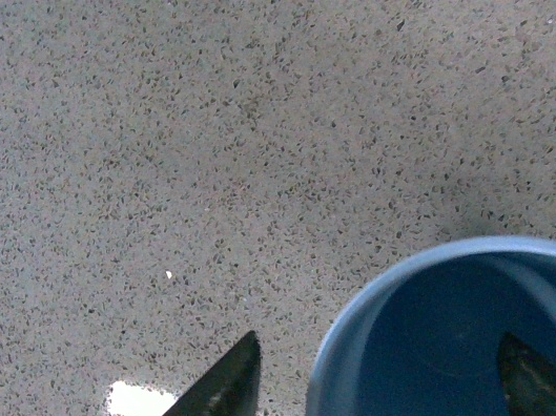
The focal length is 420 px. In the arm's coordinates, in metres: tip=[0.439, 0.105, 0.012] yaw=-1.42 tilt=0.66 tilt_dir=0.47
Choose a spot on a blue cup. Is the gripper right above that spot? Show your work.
Blue cup: at (473, 296)
Going straight down, the gripper lands at: (370, 346)
Offset right in the picture ≈ 0.032 m
Offset up in the picture ≈ 0.012 m
Picture right, in the arm's axes = (cos(yaw), sin(yaw)) = (cos(-1.42), sin(-1.42)) = (0.150, -0.989)
Picture up, in the arm's axes = (-sin(yaw), cos(yaw)) = (0.989, 0.150)
Move = offset right * picture right + offset up * picture up = 0.032 * (0.150, -0.989) + 0.012 * (0.989, 0.150) = (0.017, -0.030) m
Target = tip + move = (0.439, 0.105) + (0.017, -0.030) = (0.456, 0.075) m
Distance to move = sqrt(0.017^2 + (-0.030)^2) = 0.034 m
Lined up (within 0.02 m)? 0.034 >= 0.02, so no
